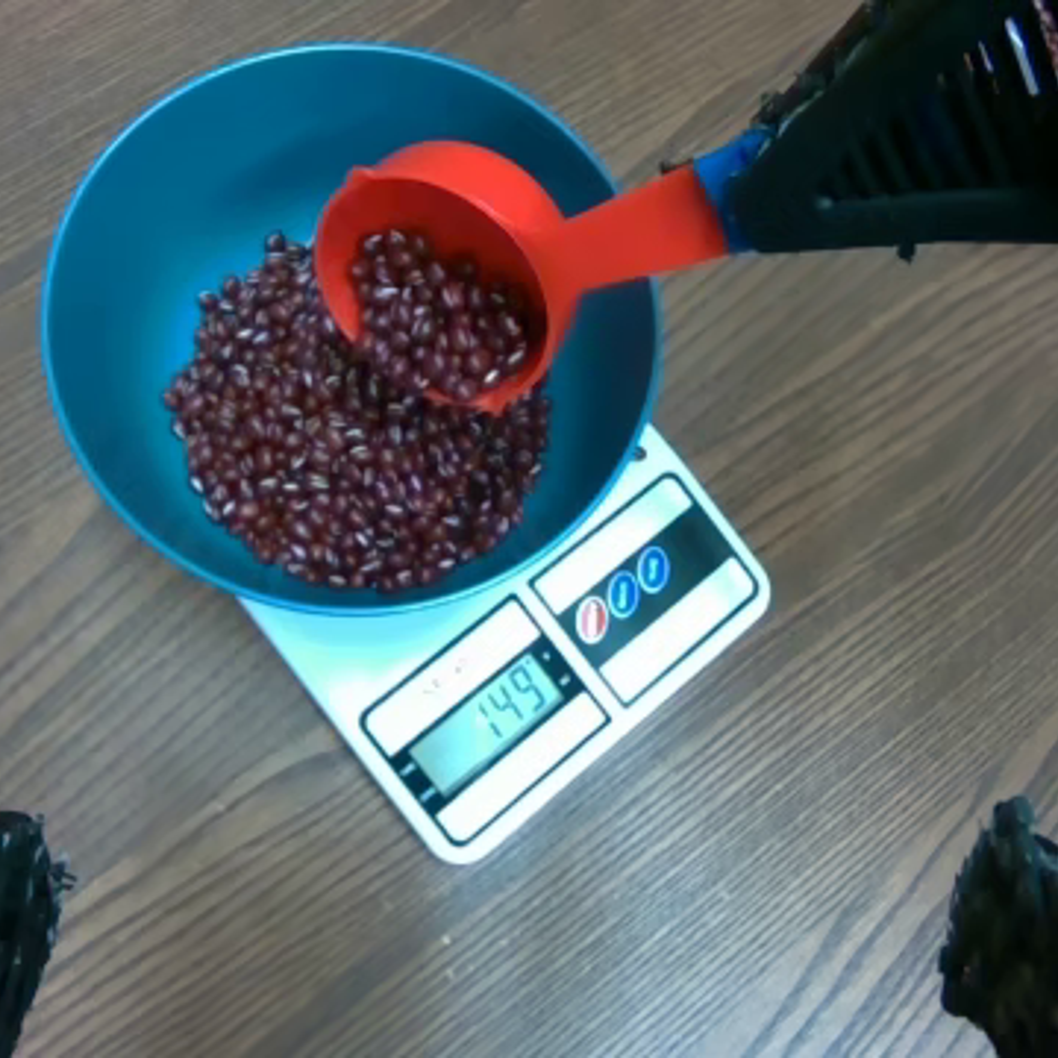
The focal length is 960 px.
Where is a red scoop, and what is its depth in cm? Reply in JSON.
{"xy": [448, 189], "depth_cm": 20.7}
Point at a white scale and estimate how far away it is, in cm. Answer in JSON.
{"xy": [489, 689], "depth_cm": 32.2}
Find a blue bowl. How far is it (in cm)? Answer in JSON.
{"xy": [227, 166], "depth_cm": 29.5}
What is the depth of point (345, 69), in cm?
28.1
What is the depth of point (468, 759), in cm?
31.8
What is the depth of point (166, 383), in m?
0.303
